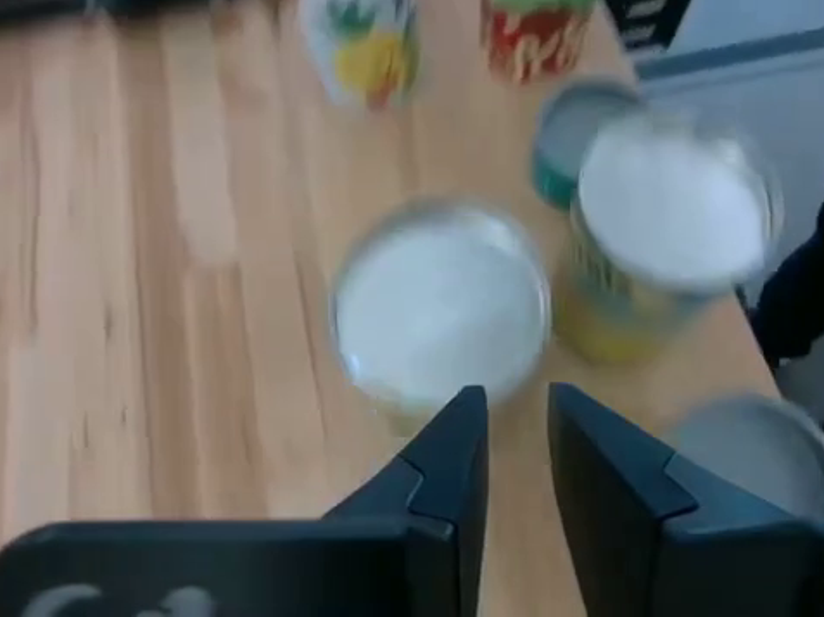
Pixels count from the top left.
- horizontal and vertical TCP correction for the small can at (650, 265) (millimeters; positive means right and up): [48, 9]
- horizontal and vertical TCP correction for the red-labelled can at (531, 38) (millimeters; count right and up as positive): [24, 90]
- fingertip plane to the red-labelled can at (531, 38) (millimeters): 228
